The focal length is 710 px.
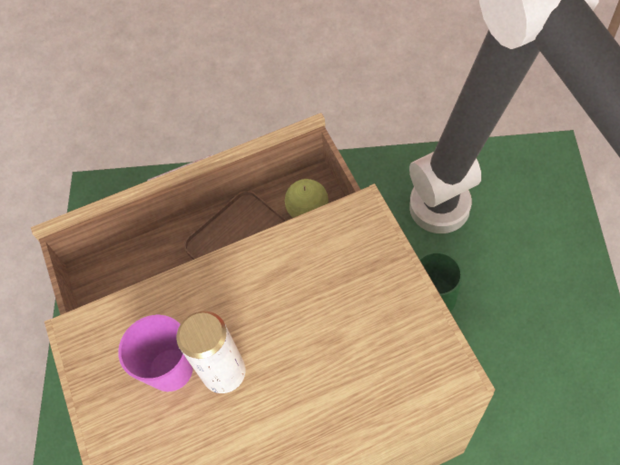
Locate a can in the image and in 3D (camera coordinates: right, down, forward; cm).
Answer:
(211, 351), at (-10.1, 12.3, 73.8)

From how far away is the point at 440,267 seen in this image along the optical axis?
1.212 metres

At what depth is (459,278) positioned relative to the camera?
115.6 centimetres

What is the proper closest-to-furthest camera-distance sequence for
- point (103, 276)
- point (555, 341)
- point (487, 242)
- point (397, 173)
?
point (103, 276)
point (555, 341)
point (487, 242)
point (397, 173)

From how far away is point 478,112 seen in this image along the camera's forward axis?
0.945 metres

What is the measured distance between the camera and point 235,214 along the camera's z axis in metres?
1.088

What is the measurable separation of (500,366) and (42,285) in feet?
4.815

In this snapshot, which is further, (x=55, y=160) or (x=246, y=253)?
(x=55, y=160)

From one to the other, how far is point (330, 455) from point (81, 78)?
6.748 feet

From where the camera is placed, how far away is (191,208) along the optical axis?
3.568ft

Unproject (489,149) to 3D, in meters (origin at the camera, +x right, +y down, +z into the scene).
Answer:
(0.350, -0.162, 1.378)

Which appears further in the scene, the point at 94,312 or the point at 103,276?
the point at 103,276

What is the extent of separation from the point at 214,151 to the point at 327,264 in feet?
4.807

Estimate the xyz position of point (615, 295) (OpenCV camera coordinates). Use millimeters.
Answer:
(526, 109, 1211)

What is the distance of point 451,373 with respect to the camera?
2.757 feet

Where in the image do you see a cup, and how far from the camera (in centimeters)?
[154, 353], 87.2 centimeters

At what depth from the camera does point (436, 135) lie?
2.279 meters

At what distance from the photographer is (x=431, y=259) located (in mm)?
1189

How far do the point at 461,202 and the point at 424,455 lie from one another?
492 mm
